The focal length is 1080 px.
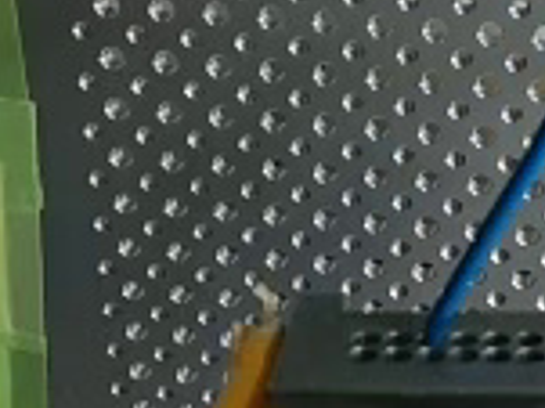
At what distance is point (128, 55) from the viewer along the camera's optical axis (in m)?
0.42

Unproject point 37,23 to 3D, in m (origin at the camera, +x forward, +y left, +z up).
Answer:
(0.421, 0.085, 0.066)

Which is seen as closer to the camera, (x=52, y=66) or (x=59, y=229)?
(x=52, y=66)

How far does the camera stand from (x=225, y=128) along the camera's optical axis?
423 mm

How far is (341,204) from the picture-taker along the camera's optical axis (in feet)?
1.40

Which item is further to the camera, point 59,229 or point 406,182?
point 59,229

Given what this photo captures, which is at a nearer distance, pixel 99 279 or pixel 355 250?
pixel 355 250

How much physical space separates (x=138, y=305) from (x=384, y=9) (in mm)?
166

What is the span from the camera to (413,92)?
400 mm

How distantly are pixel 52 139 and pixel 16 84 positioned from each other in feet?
0.08

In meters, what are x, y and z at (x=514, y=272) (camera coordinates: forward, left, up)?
(0.425, -0.096, -0.027)

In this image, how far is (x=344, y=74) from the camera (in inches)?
15.87

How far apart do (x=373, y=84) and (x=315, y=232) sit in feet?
0.22

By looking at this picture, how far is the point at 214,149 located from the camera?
16.85 inches

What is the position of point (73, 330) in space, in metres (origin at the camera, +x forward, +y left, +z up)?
(0.480, 0.083, -0.054)

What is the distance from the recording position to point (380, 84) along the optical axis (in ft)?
1.33

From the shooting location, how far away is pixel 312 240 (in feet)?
1.43

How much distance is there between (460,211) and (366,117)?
0.172 ft

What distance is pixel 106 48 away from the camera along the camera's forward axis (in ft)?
1.38

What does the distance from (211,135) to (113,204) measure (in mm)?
52

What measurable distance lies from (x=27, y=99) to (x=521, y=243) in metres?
0.20
